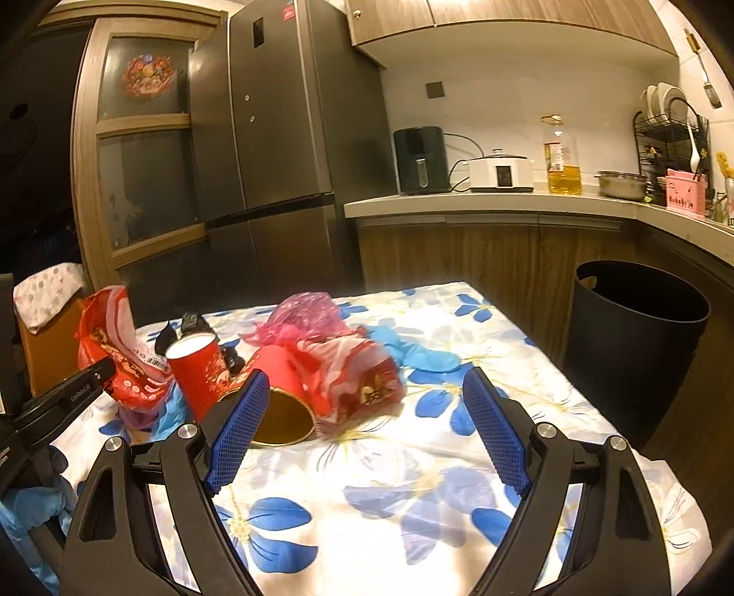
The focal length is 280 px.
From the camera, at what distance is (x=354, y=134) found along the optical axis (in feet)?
3.249

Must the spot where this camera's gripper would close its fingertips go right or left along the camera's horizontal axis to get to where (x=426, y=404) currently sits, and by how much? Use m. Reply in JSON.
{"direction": "right", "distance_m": 0.054}

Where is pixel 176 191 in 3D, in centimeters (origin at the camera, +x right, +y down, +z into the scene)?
(-93.7, -54.3, 110.7)

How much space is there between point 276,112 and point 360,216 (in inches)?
19.11

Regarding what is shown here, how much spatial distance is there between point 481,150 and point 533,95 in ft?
1.391

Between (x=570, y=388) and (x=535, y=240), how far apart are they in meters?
0.649

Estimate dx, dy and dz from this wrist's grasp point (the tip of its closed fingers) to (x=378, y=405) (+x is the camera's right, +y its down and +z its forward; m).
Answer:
(0.010, 0.053, 0.099)

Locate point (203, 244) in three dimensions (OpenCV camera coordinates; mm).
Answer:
(-814, -284, 1243)

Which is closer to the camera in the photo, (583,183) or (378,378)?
(378,378)

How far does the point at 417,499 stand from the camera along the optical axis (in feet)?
0.511

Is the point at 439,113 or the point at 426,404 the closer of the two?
the point at 426,404

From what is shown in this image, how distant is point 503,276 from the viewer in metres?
0.824

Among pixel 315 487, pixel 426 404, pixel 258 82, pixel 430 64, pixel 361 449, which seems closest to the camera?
pixel 315 487

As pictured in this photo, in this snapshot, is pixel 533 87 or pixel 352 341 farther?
pixel 533 87

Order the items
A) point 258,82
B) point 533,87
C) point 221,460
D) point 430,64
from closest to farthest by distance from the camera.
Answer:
point 221,460 → point 258,82 → point 533,87 → point 430,64

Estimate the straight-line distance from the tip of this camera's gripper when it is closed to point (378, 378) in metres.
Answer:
0.093

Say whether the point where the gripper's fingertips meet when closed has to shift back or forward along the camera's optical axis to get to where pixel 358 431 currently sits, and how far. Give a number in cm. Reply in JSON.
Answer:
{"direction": "forward", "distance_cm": 9.1}

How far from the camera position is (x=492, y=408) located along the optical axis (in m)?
0.084

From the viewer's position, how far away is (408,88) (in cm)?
115.5

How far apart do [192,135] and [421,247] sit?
3.924 feet

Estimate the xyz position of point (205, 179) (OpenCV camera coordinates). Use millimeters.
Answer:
(-729, -554, 1058)

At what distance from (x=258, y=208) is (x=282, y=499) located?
1009 mm

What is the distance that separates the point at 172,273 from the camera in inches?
43.85

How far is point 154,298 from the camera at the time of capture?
103.3 centimetres

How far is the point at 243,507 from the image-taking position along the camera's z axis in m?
0.153

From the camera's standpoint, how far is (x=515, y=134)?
1032 millimetres

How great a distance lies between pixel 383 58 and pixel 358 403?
1509 mm
